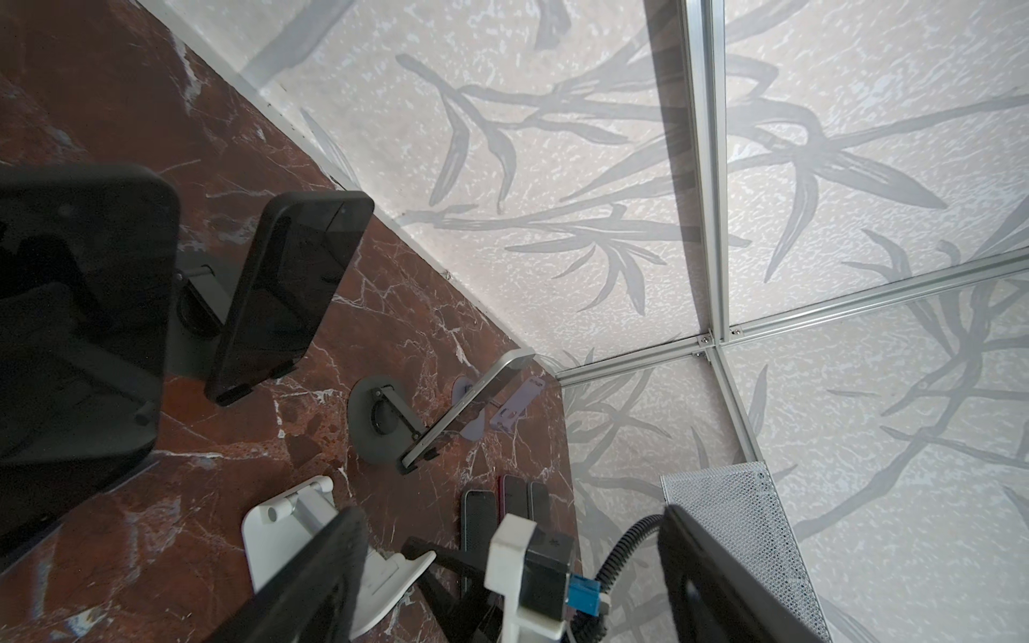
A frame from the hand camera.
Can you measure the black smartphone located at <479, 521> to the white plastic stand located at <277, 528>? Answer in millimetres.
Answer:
approx. 265 millimeters
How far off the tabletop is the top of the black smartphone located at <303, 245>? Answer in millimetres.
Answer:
approx. 146 millimeters
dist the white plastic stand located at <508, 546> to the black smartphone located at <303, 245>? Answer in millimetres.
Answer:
approx. 189 millimeters
